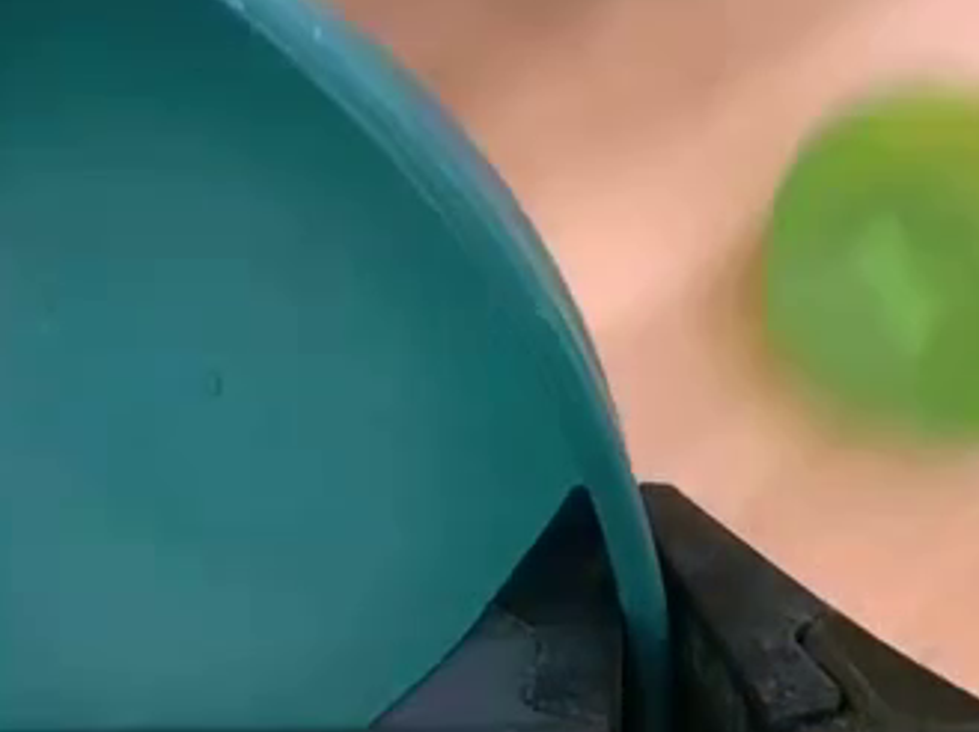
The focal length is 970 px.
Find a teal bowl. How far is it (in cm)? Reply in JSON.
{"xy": [102, 424], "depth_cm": 13.0}
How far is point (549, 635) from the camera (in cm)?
7.0
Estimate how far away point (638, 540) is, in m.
0.088
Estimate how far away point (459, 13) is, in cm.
36.3
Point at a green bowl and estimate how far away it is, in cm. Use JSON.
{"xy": [941, 263], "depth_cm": 35.2}
